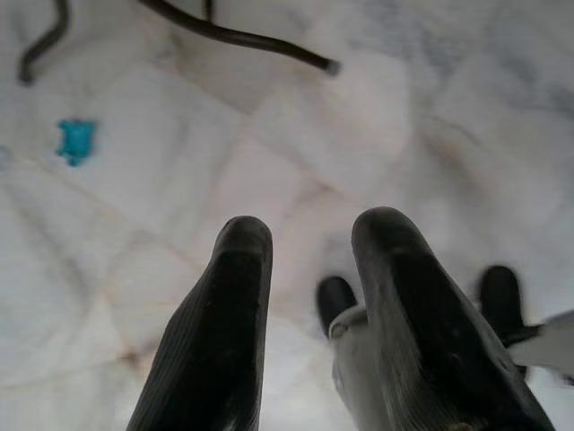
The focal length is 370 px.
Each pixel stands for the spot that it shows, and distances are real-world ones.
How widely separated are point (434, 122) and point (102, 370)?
2.463ft

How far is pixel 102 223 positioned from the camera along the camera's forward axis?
2.288 ft

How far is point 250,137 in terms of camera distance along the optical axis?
0.683 metres

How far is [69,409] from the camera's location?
68.9 cm

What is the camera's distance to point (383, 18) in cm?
67.6

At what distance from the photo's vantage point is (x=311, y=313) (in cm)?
65.9

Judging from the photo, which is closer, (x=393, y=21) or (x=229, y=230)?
(x=229, y=230)

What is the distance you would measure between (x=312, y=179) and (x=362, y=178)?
0.089 m

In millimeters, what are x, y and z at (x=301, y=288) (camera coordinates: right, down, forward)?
(23, 127, 661)

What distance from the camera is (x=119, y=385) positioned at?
2.226 feet

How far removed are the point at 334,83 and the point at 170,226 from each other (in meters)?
0.398

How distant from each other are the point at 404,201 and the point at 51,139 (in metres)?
0.697

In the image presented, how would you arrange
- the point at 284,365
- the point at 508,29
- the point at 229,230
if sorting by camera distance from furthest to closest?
the point at 508,29 → the point at 284,365 → the point at 229,230

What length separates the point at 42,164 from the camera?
73.2 cm

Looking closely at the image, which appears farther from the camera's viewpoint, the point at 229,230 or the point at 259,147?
the point at 259,147

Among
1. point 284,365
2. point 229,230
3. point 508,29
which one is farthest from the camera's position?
point 508,29

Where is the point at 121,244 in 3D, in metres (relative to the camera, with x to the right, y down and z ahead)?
(-0.311, 0.051, 0.690)

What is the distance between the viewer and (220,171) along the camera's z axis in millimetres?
683

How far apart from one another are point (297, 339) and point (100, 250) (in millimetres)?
401

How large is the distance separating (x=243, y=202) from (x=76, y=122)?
38.0 cm

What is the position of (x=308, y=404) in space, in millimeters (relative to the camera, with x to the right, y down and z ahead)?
(36, 329, 652)

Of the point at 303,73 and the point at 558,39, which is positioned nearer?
the point at 303,73

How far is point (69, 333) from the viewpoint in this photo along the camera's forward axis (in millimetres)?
694
